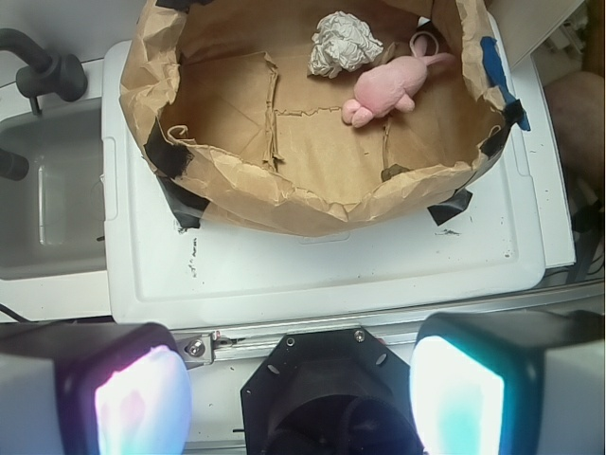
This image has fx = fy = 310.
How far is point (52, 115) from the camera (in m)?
0.338
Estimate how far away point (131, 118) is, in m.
0.194
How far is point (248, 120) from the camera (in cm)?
29.7
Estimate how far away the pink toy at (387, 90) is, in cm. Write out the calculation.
Actual size ≈ 10.0 cm
Edge pixels: (345, 122), (439, 53)
Size in pixels = √((439 − 345)² + (122 − 53)²) = 117 px
Distance from the camera = focal length × actual size ÷ size in pixels = 310 × 10.0 ÷ 117 = 26.5 cm
